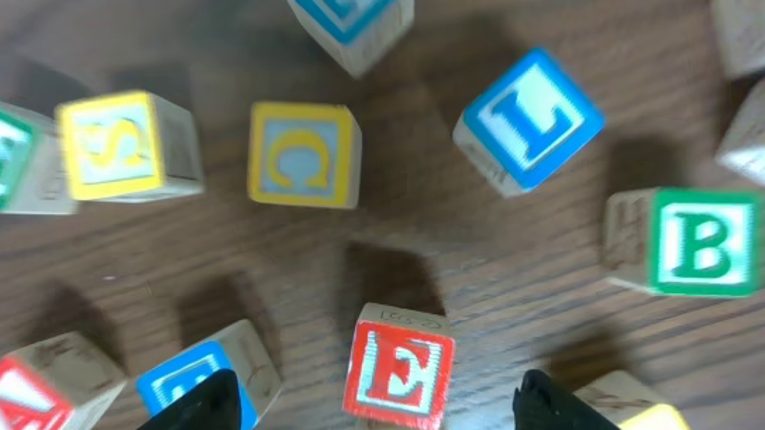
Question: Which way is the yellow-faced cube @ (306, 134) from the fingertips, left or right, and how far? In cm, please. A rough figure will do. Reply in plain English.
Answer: The off-center distance of the yellow-faced cube @ (306, 134) from the gripper centerline is 2 cm left.

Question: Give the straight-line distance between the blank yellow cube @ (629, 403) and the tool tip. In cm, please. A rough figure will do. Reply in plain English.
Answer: The gap from the gripper tips to the blank yellow cube @ (629, 403) is around 9 cm.

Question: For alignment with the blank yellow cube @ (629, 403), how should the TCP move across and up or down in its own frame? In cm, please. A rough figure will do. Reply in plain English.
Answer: Aligning the claw with the blank yellow cube @ (629, 403) in the gripper's own frame takes 8 cm right and 4 cm down.

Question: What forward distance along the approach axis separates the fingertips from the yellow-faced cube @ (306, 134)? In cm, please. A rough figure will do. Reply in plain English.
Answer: The gripper's remaining advance to be level with the yellow-faced cube @ (306, 134) is 6 cm.

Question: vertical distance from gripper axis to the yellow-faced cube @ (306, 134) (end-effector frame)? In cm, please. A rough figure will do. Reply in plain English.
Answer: In the end effector frame, the vertical misalignment between the approach axis and the yellow-faced cube @ (306, 134) is 4 cm up.

